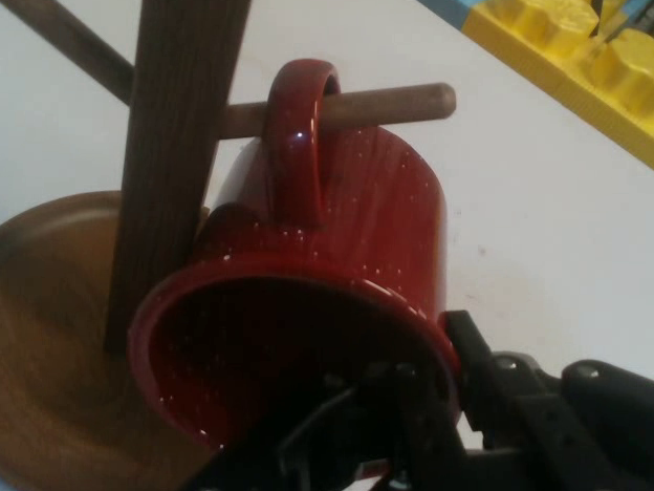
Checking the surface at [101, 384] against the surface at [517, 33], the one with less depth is the surface at [101, 384].
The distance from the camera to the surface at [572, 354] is 35.7 centimetres.
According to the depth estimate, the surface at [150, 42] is 14.6 centimetres from the camera.
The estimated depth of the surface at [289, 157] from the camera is 14.3 centimetres.
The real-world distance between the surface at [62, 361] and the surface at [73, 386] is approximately 1.1 centimetres.
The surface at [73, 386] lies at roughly 24.0 centimetres from the camera.
